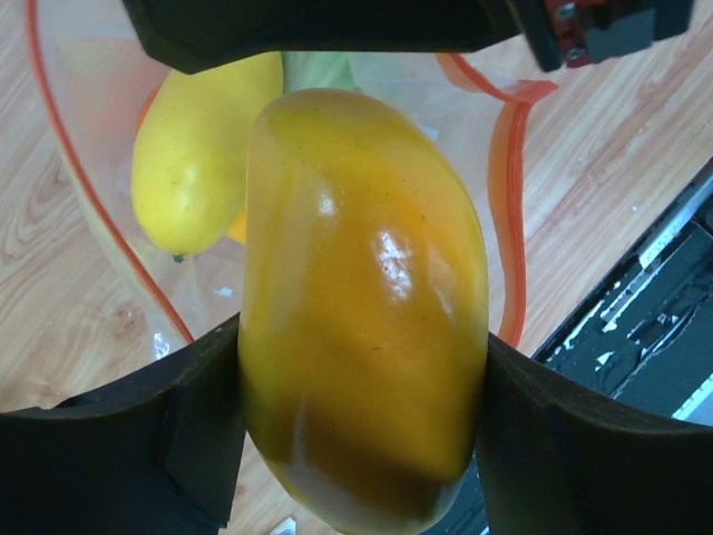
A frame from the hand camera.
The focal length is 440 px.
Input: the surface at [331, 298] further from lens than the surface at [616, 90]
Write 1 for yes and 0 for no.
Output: 0
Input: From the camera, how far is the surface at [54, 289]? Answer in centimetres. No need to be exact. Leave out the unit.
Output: 33
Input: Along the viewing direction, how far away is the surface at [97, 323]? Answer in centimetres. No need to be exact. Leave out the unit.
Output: 34
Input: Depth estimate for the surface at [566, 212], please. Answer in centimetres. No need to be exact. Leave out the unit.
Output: 34
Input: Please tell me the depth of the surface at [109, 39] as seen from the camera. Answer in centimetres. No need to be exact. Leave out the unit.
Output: 31
